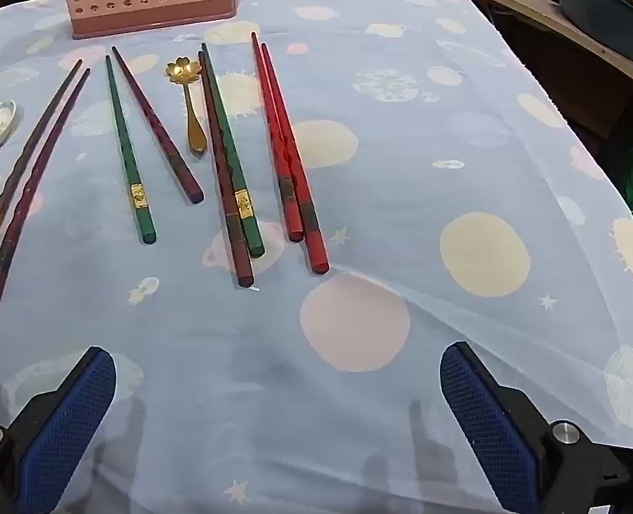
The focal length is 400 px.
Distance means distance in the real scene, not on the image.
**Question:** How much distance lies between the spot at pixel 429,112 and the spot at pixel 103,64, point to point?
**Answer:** about 28.5 cm

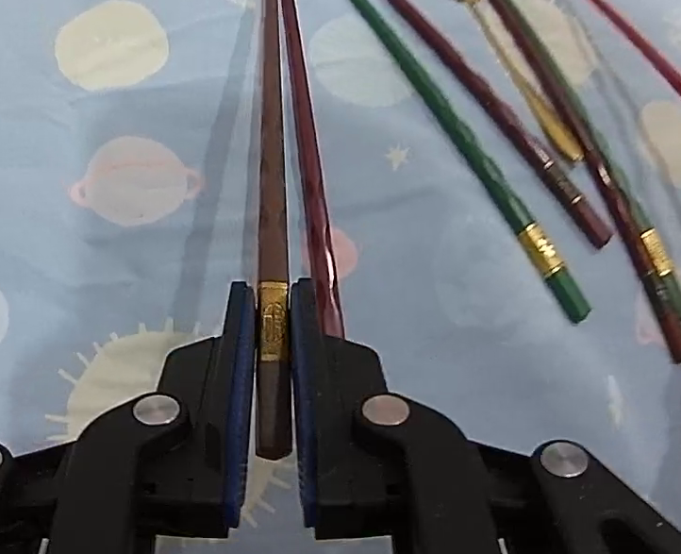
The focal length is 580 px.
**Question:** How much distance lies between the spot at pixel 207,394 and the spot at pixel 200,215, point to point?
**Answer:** about 11.0 cm

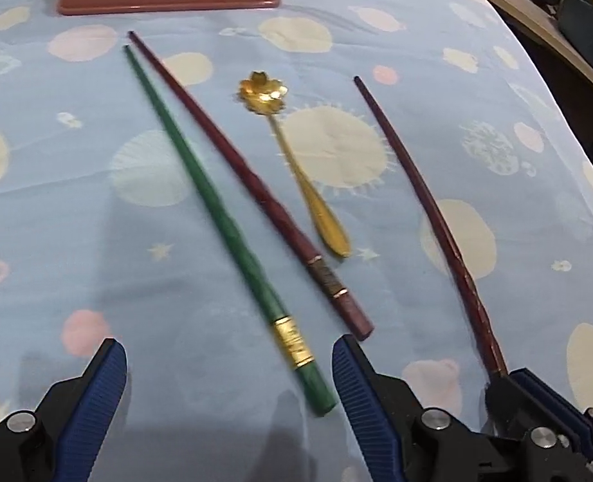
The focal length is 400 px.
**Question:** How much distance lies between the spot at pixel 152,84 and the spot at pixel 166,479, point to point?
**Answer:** about 20.1 cm

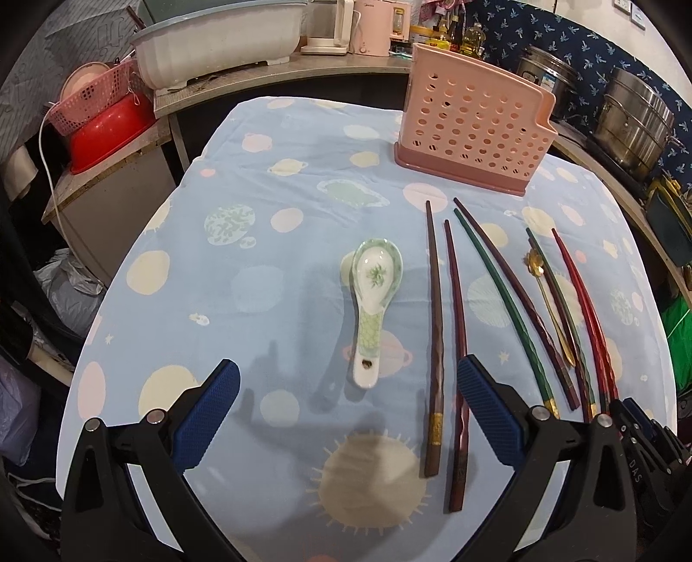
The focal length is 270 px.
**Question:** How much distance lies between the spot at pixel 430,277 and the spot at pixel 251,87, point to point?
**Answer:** about 48.7 cm

